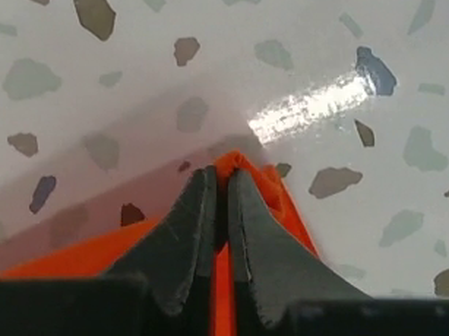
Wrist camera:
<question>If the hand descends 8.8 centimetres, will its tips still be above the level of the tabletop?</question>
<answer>No</answer>
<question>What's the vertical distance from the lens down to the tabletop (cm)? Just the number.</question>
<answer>20.4</answer>
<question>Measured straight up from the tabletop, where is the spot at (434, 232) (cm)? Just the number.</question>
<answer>0.0</answer>
